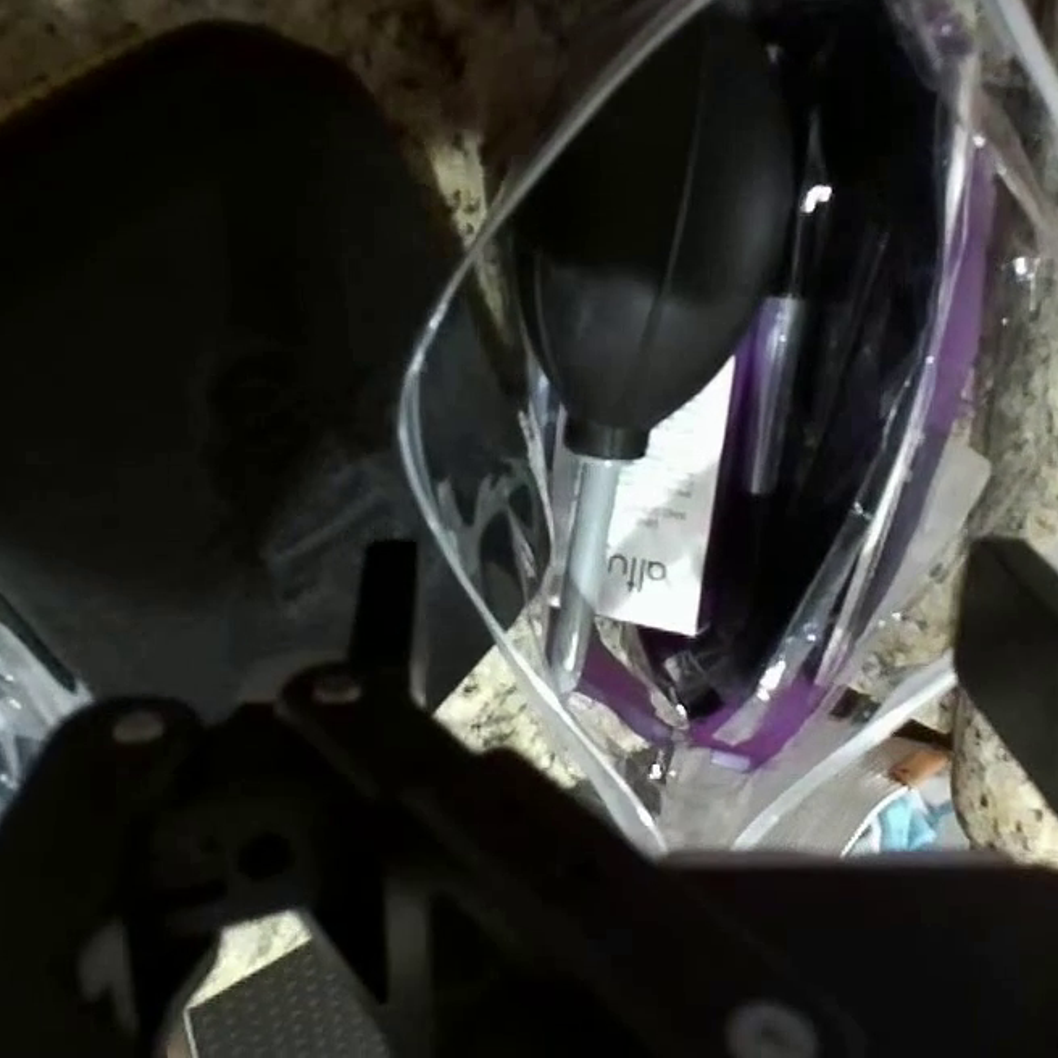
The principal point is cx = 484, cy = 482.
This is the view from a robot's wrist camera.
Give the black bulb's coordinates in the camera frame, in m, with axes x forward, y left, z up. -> (0.217, -0.033, 0.045)
